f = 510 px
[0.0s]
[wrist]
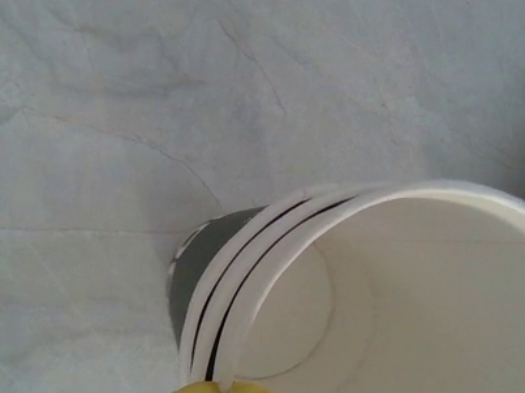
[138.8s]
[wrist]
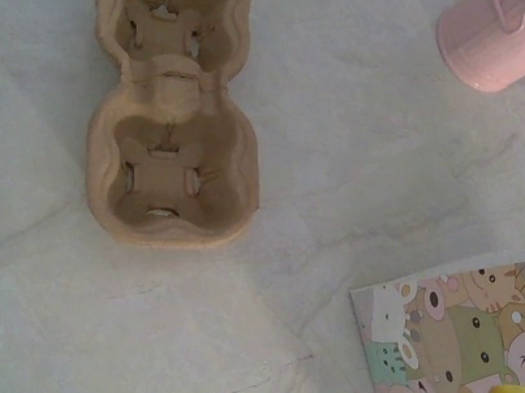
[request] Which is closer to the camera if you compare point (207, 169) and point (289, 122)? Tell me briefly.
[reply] point (207, 169)
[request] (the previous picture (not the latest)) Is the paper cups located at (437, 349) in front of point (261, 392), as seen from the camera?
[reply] no
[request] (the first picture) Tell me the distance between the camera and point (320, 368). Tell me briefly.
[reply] Estimated at 185 millimetres.
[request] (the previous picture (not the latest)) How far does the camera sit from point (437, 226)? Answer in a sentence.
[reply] That's 136 millimetres.
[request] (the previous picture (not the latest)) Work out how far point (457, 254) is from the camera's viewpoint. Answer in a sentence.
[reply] The depth is 137 millimetres.
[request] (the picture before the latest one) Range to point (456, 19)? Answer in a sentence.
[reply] I'd say 282 millimetres.
